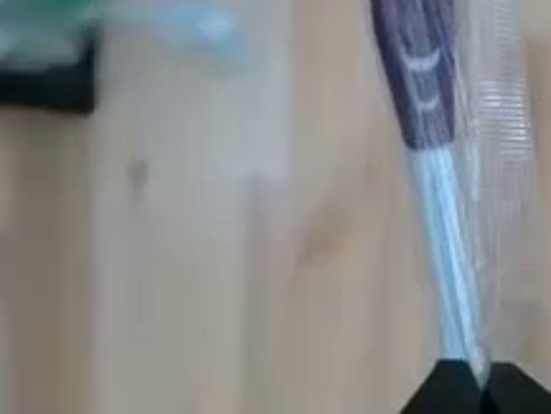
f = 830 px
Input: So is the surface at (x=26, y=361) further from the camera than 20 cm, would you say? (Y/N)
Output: Y
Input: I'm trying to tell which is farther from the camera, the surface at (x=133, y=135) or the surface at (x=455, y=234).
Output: The surface at (x=133, y=135)
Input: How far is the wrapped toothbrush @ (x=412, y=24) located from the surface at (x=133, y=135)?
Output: Around 30.0 cm
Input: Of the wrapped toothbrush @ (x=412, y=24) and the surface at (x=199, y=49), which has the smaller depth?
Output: The wrapped toothbrush @ (x=412, y=24)
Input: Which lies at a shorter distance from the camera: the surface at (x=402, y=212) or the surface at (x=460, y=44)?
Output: The surface at (x=460, y=44)
